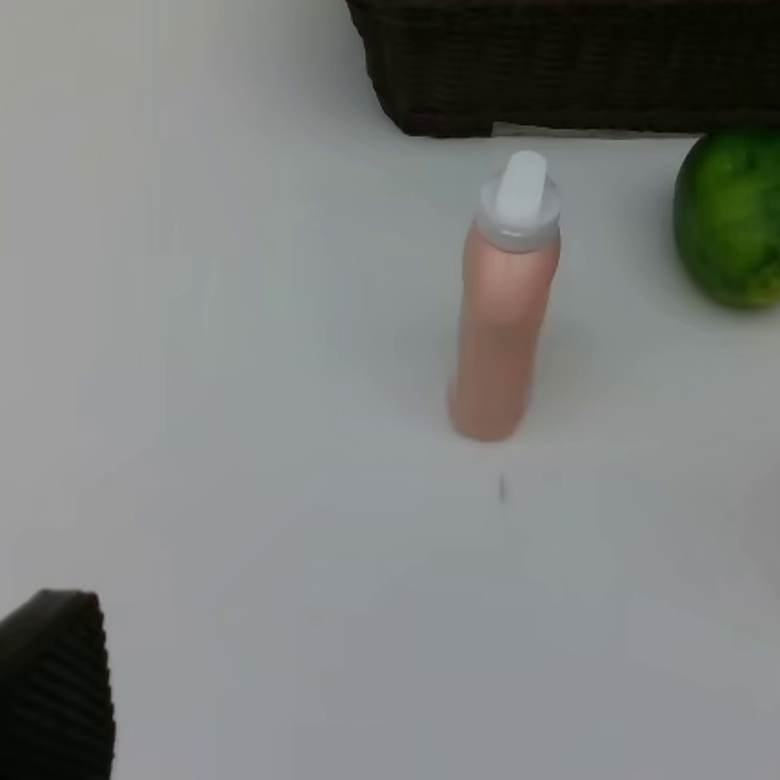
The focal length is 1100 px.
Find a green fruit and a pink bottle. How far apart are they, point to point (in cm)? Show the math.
Green fruit: at (751, 217), depth ≈ 44.2 cm
Pink bottle: at (502, 326), depth ≈ 37.4 cm
Offset in the image plane ≈ 11.3 cm
Depth offset = 44.2 - 37.4 = 6.8 cm
Total distance = √(offset in the image plane² + depth offset²) = √(11.3² + 6.8²) = 13.2 cm
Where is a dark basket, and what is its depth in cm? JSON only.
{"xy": [644, 35], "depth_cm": 48.0}
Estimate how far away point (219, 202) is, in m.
0.50
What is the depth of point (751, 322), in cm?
47.9
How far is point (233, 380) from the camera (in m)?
0.44
